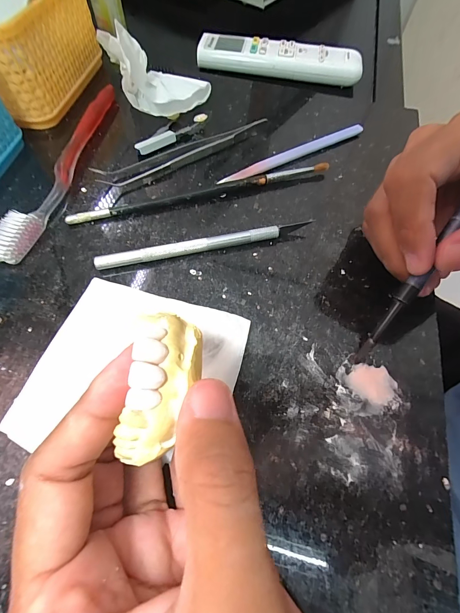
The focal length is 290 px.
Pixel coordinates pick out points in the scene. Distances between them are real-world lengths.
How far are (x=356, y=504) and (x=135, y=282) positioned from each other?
0.517ft

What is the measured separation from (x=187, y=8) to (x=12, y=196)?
418 millimetres

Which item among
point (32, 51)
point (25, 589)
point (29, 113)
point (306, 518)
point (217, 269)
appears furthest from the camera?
point (29, 113)

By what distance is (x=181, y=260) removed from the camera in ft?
0.603

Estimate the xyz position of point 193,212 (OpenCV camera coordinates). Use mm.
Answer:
(-26, -66, 204)

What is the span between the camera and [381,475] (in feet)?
0.437

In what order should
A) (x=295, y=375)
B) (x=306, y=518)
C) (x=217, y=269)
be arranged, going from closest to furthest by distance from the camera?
(x=306, y=518) < (x=295, y=375) < (x=217, y=269)

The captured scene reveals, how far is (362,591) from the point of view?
115 mm

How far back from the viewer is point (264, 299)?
17.4cm

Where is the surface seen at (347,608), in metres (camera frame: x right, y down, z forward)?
(0.045, 0.116, 0.112)

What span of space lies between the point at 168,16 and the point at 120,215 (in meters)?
0.433

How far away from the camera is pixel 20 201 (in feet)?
0.656

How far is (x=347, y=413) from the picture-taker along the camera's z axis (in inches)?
5.72

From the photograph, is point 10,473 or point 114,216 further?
point 114,216

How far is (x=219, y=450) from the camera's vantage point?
0.074 metres

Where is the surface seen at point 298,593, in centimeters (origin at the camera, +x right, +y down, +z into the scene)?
(2.6, 11.1, 11.3)

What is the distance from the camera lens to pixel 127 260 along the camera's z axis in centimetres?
17.6

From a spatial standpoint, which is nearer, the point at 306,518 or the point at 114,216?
the point at 306,518

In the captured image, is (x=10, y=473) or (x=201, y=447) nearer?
(x=201, y=447)

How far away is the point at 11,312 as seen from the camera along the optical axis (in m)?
0.164

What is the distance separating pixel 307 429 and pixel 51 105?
29.5cm

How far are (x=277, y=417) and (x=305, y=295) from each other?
0.073 meters

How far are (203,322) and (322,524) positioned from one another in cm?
10.7
